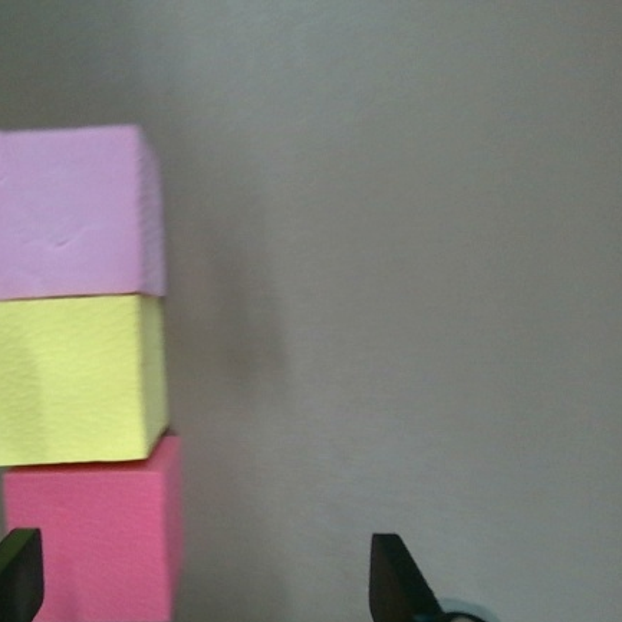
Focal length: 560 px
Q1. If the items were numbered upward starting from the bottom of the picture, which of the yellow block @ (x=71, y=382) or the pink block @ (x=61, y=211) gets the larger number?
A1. the pink block

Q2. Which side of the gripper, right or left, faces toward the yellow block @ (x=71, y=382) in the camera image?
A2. left

